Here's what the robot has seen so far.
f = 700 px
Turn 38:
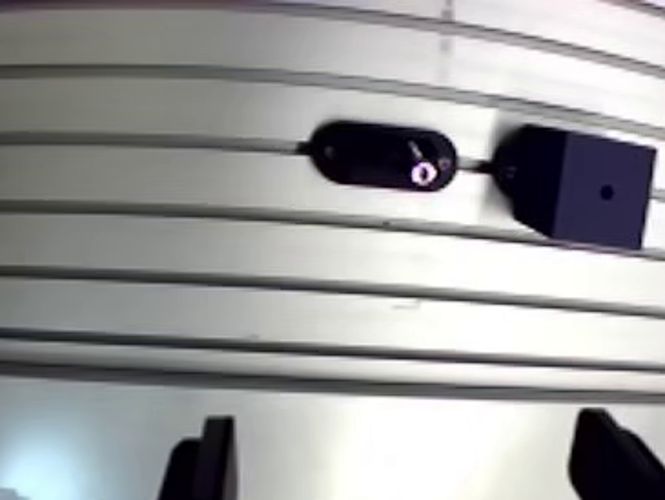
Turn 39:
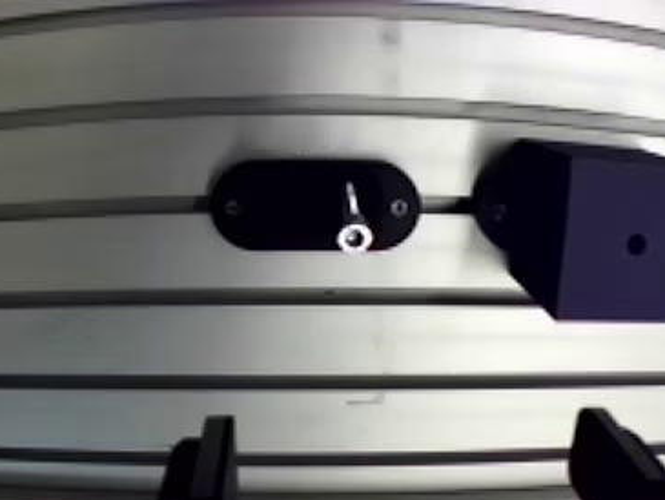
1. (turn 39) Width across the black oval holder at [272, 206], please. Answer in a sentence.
I'd estimate 0.046 m.
